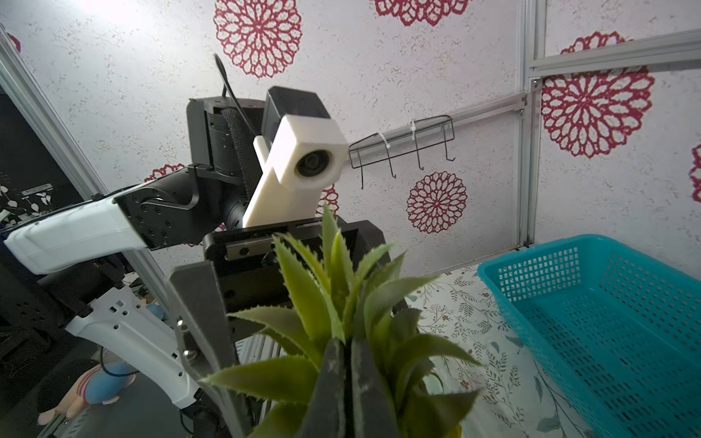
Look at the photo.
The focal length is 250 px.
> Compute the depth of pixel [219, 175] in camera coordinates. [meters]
0.205 meters
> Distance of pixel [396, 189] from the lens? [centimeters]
65.3 centimeters
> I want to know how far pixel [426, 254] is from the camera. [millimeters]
740 millimeters
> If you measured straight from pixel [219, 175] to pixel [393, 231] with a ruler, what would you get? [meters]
0.555 meters
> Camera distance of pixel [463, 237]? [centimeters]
72.8 centimeters
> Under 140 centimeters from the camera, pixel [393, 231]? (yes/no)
Yes
